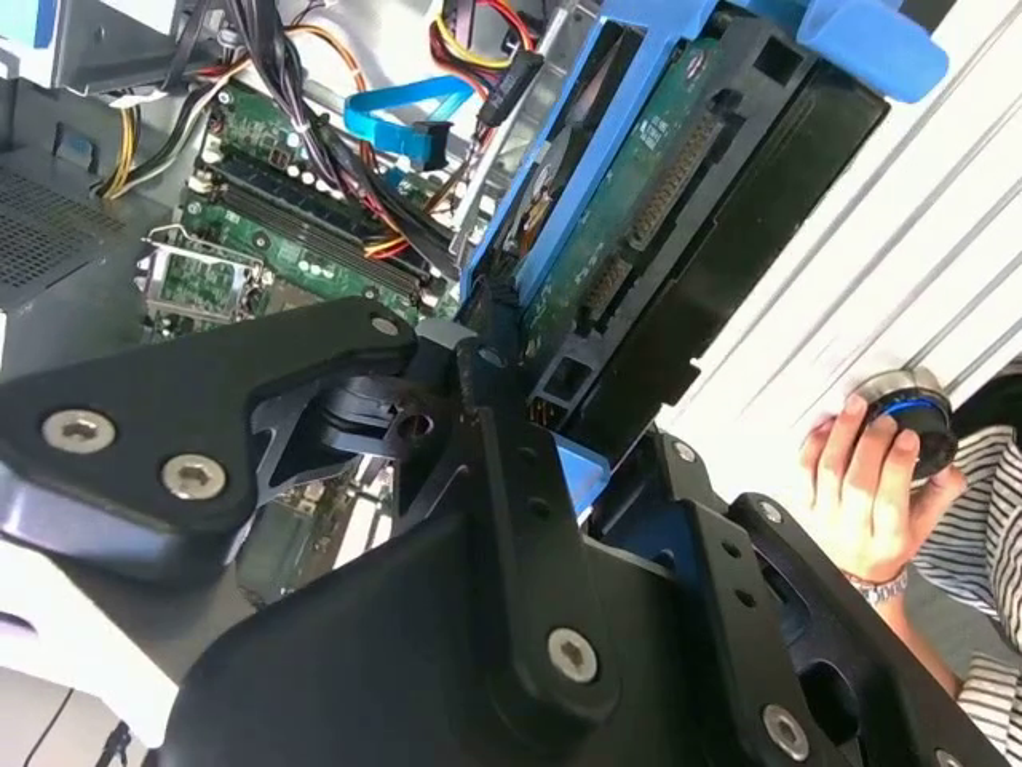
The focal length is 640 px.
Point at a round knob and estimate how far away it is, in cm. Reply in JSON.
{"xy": [912, 417], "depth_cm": 43.1}
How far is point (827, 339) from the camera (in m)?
0.444
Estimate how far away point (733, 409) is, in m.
0.476
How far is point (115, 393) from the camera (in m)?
0.070
